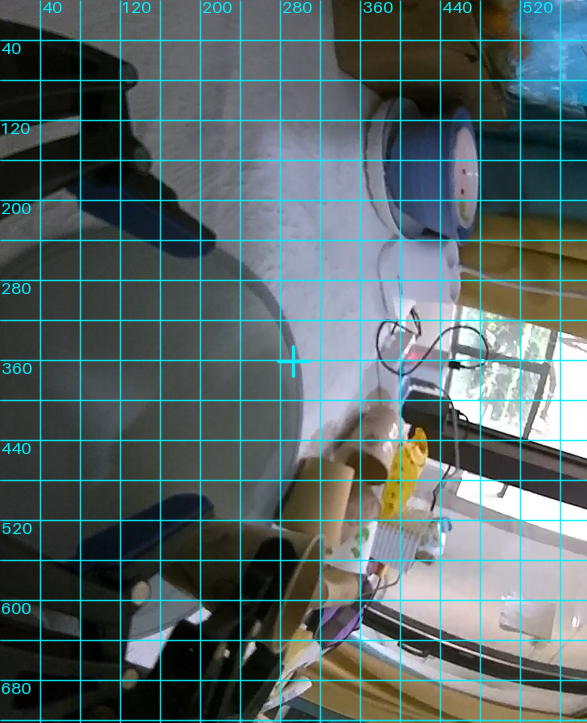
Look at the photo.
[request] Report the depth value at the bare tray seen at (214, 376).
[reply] ~21.4 cm
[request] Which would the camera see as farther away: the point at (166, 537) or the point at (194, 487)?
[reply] The point at (194, 487)
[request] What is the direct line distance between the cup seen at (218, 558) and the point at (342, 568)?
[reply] ~32.7 cm
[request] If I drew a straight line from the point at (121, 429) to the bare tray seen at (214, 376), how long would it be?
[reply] ~7.1 cm
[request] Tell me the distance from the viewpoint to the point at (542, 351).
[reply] ~155.1 cm
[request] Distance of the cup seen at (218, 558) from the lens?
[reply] ~15.0 cm
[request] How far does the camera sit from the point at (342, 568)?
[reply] ~39.8 cm
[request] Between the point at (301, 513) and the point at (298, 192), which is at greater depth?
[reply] The point at (301, 513)
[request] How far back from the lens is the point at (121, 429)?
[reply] ~16.6 cm
